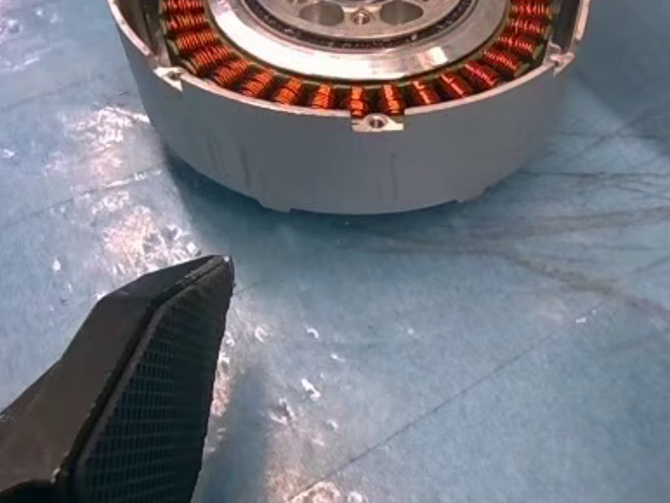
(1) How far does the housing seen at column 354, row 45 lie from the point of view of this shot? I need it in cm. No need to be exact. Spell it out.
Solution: Twelve centimetres.
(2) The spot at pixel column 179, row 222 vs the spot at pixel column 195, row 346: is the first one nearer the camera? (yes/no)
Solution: No.
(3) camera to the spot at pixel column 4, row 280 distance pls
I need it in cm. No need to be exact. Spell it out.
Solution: Thirteen centimetres.
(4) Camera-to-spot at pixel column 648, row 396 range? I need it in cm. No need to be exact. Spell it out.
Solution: Eleven centimetres.
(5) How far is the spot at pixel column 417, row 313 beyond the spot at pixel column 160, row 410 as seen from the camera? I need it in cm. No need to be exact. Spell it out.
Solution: Four centimetres.
